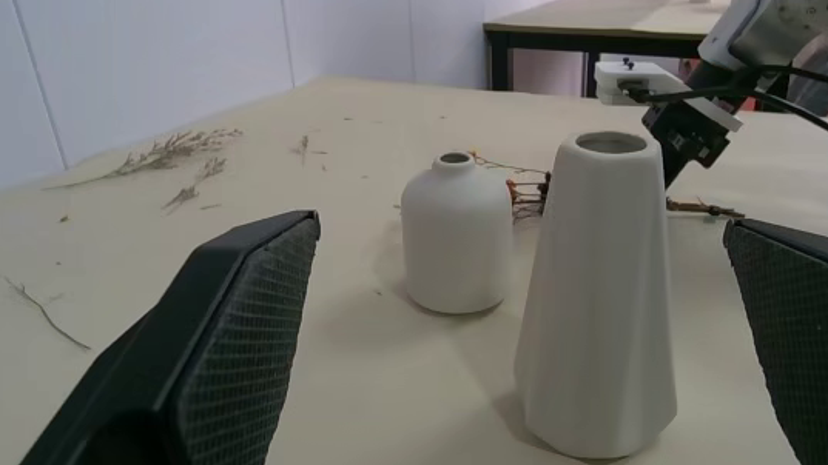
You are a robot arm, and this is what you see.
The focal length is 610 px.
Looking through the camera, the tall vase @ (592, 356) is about 9.9 inches away.
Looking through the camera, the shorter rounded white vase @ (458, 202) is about 14.0 inches away.
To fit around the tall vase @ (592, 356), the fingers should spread 2.4 inches.
